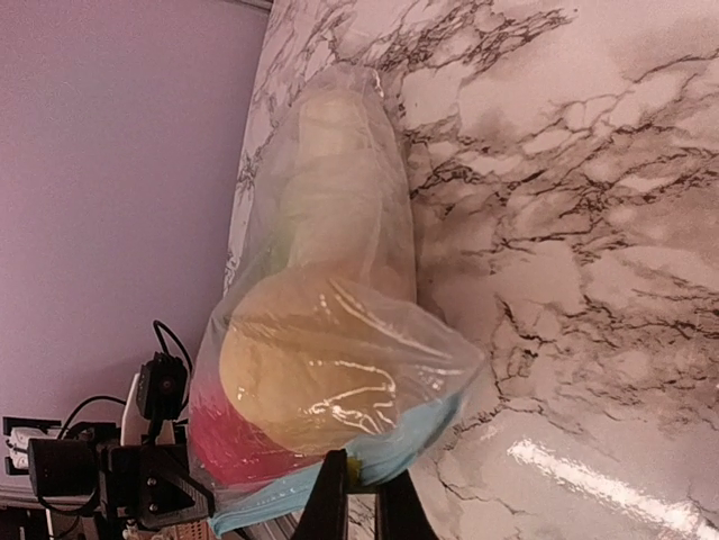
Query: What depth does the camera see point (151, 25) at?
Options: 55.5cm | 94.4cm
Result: 55.5cm
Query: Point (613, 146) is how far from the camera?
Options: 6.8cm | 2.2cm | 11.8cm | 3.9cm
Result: 11.8cm
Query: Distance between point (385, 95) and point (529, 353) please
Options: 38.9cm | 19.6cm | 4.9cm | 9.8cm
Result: 19.6cm
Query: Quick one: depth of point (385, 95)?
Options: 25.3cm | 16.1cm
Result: 25.3cm
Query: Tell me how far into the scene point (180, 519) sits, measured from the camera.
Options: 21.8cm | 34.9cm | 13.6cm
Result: 21.8cm
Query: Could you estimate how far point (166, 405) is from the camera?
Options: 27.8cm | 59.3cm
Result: 27.8cm
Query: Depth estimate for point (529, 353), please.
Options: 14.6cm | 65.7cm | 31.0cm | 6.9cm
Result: 14.6cm
